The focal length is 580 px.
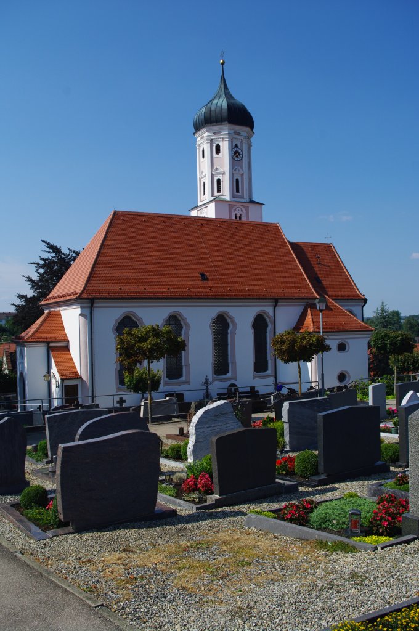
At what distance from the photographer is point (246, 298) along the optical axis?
31.6 meters

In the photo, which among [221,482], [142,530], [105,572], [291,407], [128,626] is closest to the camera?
[128,626]

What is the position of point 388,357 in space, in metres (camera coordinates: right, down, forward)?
(14.13, 3.28, 45.72)

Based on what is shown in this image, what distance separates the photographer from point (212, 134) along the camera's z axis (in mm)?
45188

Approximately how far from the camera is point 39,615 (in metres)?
6.61

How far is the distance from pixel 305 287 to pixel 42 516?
25.8m

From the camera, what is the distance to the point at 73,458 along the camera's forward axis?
9.54 meters

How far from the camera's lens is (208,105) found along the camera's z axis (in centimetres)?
4547

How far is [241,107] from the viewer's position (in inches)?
1786

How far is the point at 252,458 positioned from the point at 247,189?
3600 centimetres

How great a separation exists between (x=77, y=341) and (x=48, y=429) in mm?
12797

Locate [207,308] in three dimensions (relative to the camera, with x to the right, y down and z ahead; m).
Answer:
(-0.08, -0.38, 30.94)

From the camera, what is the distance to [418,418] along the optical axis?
8875mm

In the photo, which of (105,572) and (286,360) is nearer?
(105,572)

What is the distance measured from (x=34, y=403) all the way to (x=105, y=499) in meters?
20.5

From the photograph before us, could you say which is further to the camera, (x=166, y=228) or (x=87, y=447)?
(x=166, y=228)

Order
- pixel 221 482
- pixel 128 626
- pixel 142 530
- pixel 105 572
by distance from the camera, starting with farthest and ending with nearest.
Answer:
pixel 221 482 → pixel 142 530 → pixel 105 572 → pixel 128 626

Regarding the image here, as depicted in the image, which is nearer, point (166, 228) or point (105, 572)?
point (105, 572)

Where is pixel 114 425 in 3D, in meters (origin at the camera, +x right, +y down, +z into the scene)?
(-2.05, 2.38, 12.55)

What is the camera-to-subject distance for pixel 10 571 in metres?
8.05

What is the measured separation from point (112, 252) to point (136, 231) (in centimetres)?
241

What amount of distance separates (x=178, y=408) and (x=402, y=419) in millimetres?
13331

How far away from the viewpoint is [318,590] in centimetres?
686
